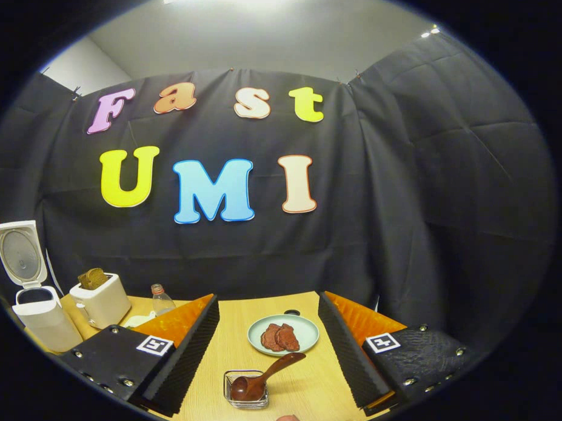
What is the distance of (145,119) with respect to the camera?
2.311 ft

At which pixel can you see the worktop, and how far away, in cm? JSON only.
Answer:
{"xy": [236, 332], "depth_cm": 47.0}

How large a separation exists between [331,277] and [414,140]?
81.7cm

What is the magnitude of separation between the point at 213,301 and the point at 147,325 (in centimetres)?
6.0

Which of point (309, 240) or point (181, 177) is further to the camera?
point (309, 240)

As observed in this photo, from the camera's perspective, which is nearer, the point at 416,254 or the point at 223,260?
the point at 416,254

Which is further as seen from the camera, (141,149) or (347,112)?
(347,112)

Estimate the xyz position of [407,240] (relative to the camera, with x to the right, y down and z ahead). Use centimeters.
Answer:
(51.9, 13.4, 66.1)

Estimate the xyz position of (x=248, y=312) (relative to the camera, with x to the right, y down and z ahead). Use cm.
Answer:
(-10.7, 40.9, 59.6)

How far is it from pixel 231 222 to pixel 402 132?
91.4 centimetres

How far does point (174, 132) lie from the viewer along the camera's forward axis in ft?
2.512

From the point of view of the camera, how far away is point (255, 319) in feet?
1.806

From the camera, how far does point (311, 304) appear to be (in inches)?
24.77

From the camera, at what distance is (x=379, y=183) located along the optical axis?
30.89 inches

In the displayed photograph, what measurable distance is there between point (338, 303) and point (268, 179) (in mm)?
811

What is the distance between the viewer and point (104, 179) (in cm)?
63.1

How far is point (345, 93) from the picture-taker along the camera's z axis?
98.9 cm

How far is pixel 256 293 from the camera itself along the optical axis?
860 millimetres
